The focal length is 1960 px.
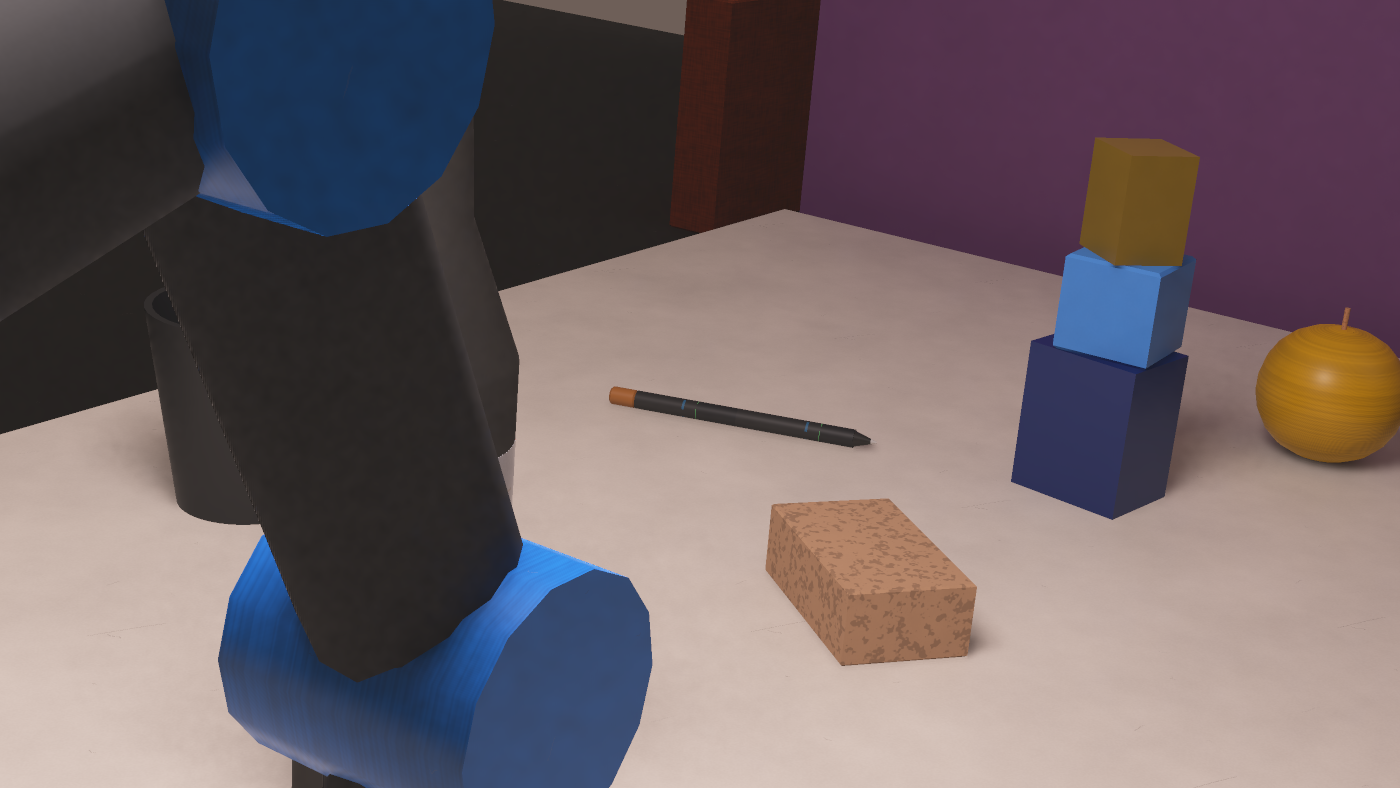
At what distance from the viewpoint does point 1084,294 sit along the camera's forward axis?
82.1 centimetres

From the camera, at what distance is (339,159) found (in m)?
0.296

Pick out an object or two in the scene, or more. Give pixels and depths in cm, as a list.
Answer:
- pen [738,417]: 89.7 cm

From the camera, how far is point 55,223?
10.19 inches

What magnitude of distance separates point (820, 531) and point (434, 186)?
0.265 m

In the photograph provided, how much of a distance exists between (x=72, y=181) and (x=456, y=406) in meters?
0.106

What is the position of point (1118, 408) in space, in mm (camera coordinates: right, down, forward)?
(175, 6, 819)

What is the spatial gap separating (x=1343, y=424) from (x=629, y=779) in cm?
43.8

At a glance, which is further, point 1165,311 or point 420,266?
point 1165,311

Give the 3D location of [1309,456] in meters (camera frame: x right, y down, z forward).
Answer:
(0.283, 0.029, 0.910)

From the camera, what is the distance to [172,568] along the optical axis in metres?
0.714

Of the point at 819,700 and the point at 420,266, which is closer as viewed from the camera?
the point at 420,266

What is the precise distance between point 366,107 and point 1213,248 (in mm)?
954

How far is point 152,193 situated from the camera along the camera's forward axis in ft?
0.906

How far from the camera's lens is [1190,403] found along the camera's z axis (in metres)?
0.987

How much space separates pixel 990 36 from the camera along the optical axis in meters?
1.232

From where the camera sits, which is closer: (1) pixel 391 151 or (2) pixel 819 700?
(1) pixel 391 151

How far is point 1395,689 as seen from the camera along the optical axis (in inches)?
27.62
